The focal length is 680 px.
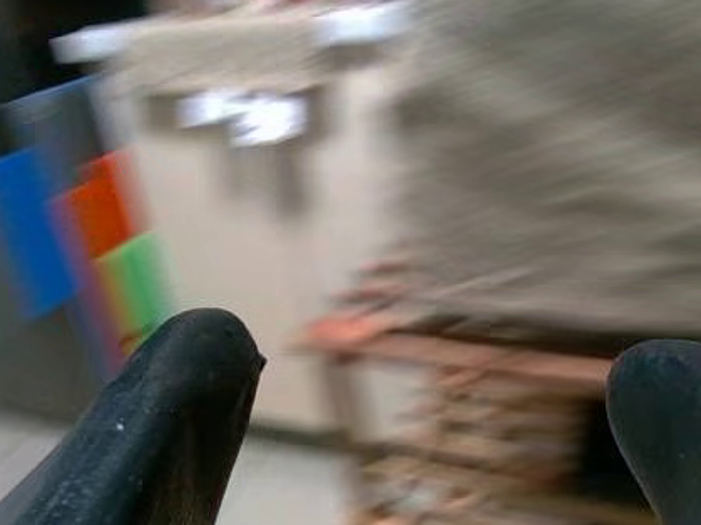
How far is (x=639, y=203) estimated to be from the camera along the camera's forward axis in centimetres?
33.6

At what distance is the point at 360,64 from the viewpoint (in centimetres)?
86.5

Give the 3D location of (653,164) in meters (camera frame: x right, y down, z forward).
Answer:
(0.149, -0.048, 0.328)

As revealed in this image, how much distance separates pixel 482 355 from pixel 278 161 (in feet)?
2.019

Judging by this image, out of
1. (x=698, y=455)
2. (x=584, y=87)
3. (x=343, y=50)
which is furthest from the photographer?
(x=343, y=50)

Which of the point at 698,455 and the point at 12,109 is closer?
the point at 698,455

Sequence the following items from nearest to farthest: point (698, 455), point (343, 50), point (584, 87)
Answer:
point (698, 455) < point (584, 87) < point (343, 50)

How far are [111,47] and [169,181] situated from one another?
0.200 m

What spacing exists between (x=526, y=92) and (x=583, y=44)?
35mm

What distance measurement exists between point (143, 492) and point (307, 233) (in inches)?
36.10

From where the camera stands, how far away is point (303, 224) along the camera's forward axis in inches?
38.32

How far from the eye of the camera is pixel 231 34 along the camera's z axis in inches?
35.50

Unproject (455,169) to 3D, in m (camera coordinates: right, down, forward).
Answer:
(0.058, -0.052, 0.374)

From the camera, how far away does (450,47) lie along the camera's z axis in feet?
1.154

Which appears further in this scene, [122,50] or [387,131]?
[122,50]

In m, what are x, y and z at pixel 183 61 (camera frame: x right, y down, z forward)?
(-0.227, -0.272, 0.937)

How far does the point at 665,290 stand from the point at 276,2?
80.2cm

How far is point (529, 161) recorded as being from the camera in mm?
353

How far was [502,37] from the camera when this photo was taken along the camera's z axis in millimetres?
337

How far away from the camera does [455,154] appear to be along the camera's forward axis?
0.371 m

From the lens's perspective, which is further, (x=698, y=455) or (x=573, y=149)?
(x=573, y=149)

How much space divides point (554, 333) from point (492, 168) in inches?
4.09

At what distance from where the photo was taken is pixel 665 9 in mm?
302
